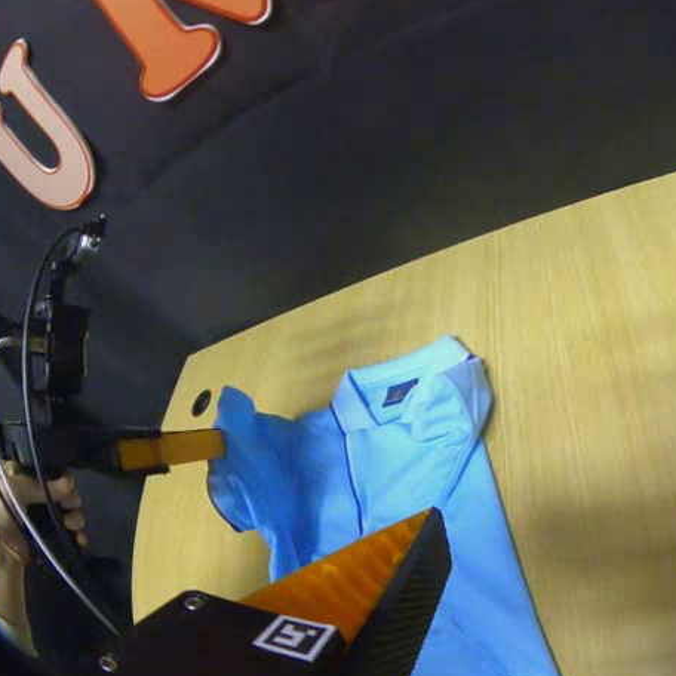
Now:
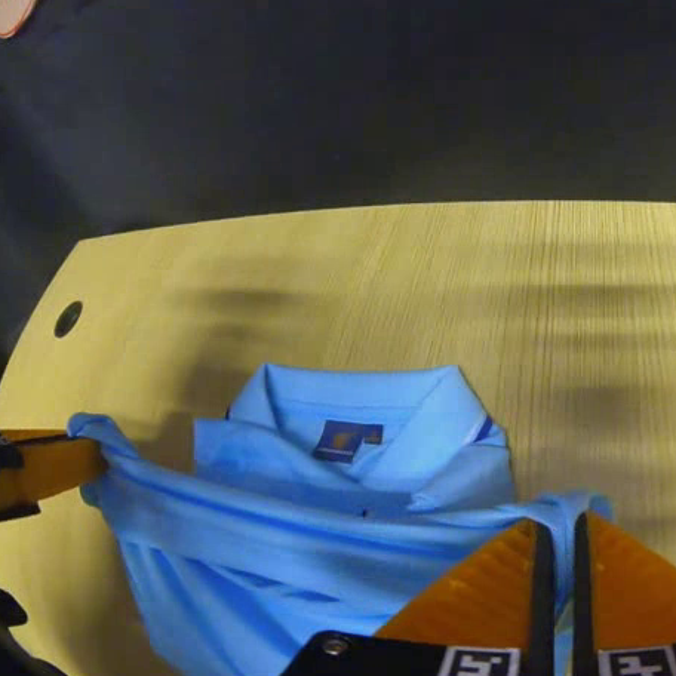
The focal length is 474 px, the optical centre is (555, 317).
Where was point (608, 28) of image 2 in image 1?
[454, 127]
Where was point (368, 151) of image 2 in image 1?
[370, 236]
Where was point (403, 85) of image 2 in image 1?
[370, 194]
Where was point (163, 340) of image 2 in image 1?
[279, 387]
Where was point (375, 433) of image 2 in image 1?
[415, 383]
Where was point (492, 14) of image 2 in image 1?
[394, 143]
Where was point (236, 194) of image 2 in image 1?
[299, 287]
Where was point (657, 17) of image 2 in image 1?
[474, 111]
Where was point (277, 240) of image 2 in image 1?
[336, 308]
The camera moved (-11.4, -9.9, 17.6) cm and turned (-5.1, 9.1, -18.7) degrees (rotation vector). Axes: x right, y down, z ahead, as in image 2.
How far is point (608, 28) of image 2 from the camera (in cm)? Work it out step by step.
Match in image 1: (454, 127)
Lens distortion: too large to triangulate
Estimated depth ≈ 21.9 cm
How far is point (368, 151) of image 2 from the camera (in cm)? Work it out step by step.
Match in image 1: (370, 236)
Lens distortion: too large to triangulate
Estimated depth ≈ 32.0 cm
